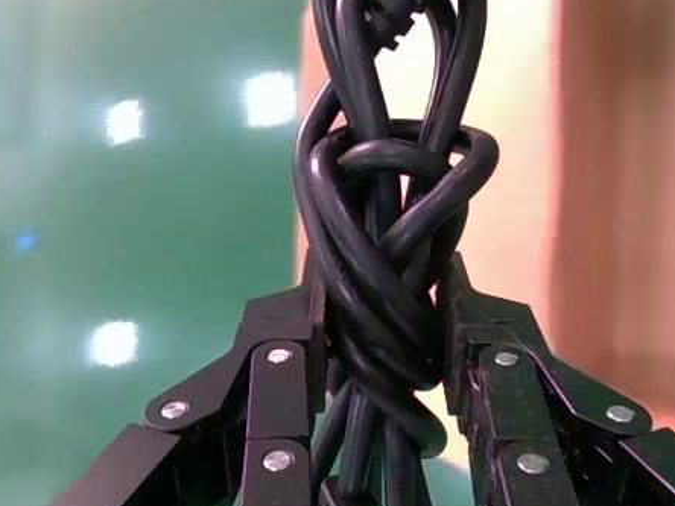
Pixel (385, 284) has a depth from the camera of 13.7 cm.
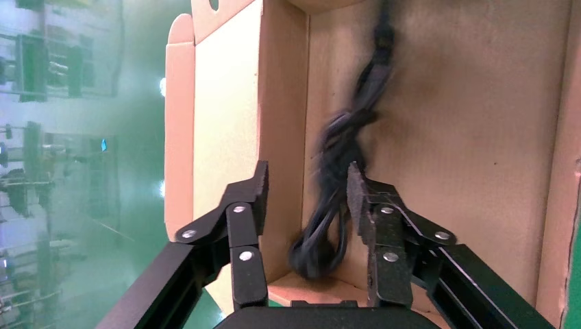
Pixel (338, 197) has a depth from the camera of 22.0 cm.
